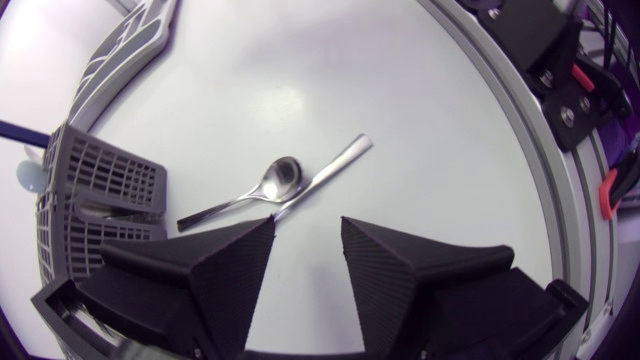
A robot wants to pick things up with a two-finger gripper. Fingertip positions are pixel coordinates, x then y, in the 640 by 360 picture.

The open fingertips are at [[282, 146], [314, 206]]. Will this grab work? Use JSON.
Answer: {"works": true}

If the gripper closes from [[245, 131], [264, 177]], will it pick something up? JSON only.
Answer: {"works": false, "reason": "finger_hits_object"}

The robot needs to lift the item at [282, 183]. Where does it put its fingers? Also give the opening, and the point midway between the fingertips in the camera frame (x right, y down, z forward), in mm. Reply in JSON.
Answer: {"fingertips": [[267, 157], [301, 213]], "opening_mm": 48, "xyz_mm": [-19, 14, 154]}

